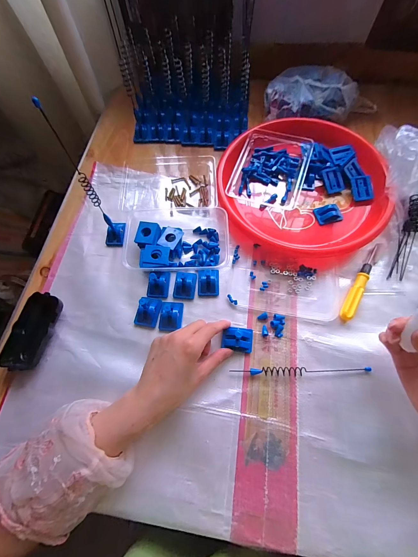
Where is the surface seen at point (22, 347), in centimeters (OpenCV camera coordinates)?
(-27.1, 10.0, 35.5)

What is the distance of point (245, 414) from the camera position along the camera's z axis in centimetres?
32.3

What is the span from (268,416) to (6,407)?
361 millimetres

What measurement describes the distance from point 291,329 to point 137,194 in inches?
14.45

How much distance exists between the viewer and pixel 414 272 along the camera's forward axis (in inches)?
15.05

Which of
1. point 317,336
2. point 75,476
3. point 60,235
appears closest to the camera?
point 75,476

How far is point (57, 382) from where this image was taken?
0.35 metres

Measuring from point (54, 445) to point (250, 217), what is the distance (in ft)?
1.37

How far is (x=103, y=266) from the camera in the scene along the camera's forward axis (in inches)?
16.47

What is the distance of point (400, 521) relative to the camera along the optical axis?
0.917 ft

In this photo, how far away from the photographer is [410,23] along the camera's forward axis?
0.50 m

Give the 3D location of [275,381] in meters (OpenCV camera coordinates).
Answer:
(0.092, 0.142, 0.339)

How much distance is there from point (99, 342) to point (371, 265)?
44.1cm

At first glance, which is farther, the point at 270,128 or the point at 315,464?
the point at 270,128

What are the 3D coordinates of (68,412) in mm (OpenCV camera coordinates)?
(-162, 154, 281)

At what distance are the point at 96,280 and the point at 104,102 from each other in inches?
18.28

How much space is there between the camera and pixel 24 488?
0.24 m

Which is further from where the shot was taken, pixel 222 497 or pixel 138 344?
pixel 138 344

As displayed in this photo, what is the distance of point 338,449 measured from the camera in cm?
31.0

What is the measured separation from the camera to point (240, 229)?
421mm

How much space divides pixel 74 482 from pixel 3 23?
95.2 centimetres

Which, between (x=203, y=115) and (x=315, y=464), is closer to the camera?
(x=315, y=464)

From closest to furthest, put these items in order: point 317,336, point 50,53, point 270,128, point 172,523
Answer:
point 172,523
point 317,336
point 270,128
point 50,53
